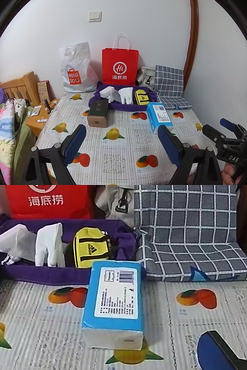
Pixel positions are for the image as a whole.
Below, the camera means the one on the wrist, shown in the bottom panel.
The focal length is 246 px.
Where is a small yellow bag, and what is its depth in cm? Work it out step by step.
Location: (89, 247)
Endpoints: (71, 255), (109, 236)
Size in the image = √((109 - 71)² + (255 - 236)²) = 42 px
Real size ≈ 9.1 cm
Depth = focal length · real size / size in the image = 246 · 9.1 / 42 = 53.3 cm
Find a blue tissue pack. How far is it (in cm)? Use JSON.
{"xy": [114, 302], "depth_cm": 37.4}
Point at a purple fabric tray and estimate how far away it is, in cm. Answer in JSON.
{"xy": [49, 275], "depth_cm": 48.9}
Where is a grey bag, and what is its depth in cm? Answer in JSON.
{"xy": [116, 193], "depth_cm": 61.9}
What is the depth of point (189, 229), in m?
0.564
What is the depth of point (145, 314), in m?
0.425
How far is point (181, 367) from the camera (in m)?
0.331
